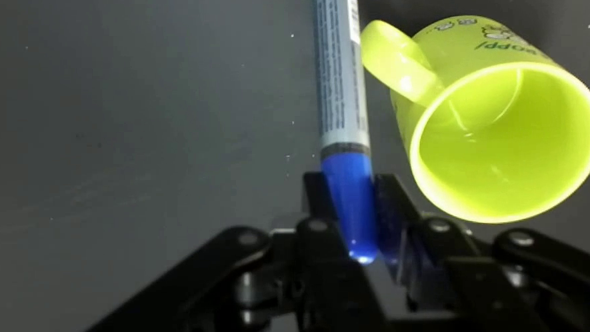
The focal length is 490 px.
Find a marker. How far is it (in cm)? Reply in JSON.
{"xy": [347, 165], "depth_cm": 16.9}
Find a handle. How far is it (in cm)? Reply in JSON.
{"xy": [394, 59], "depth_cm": 23.5}
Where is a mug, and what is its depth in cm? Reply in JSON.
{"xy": [498, 113], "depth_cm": 30.8}
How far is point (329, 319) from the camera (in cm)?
8.6
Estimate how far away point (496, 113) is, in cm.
30.8
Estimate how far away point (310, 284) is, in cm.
9.8
